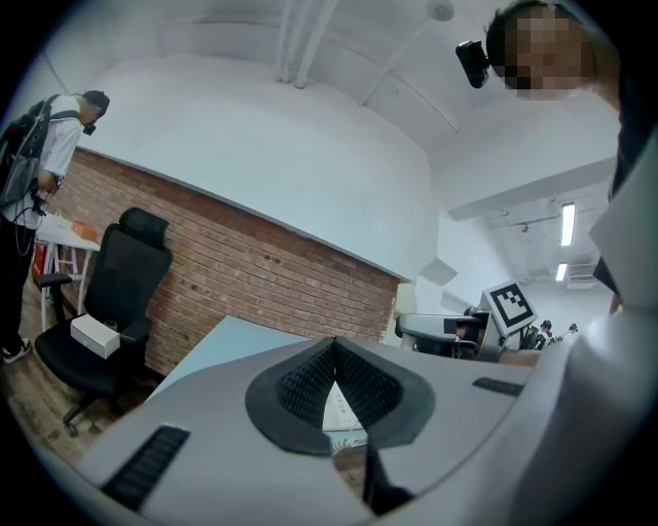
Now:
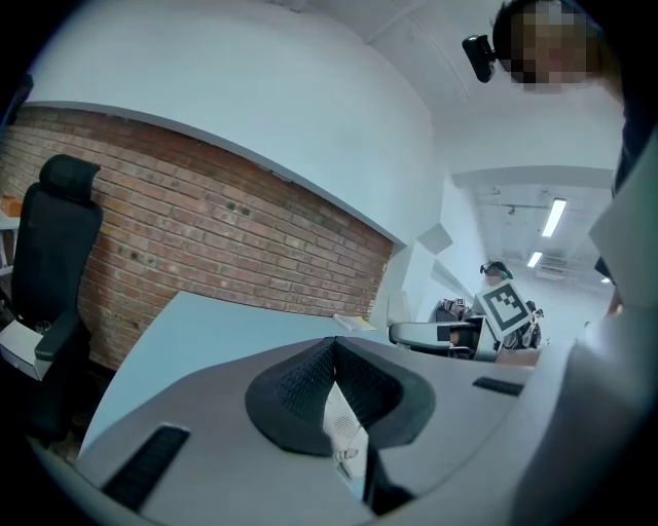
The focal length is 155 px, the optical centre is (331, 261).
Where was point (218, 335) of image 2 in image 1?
[255, 344]
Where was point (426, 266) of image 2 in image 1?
[434, 297]
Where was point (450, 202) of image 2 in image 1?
[449, 236]
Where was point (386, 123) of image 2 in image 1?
[381, 179]
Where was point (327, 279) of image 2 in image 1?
[339, 312]
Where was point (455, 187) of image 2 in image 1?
[454, 221]
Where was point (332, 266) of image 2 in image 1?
[344, 301]
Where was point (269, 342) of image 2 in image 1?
hidden
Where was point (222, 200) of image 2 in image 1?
[261, 253]
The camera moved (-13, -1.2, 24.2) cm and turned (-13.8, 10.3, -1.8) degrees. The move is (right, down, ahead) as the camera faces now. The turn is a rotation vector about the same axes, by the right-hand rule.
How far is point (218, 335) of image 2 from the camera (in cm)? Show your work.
Match in image 1: (255, 344)
Lens distortion: too large to triangulate
Estimated depth: about 41.7 cm
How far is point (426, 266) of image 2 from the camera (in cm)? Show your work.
Match in image 1: (434, 297)
Lens distortion: too large to triangulate
Estimated depth: about 122.7 cm
